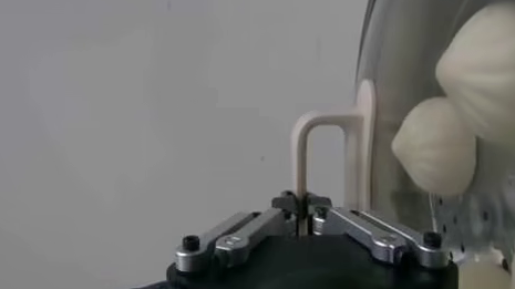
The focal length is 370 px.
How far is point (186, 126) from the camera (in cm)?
54.5
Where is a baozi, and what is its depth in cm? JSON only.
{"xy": [434, 143], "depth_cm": 26.5}
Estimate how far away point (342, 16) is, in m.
0.517
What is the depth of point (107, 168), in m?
0.556
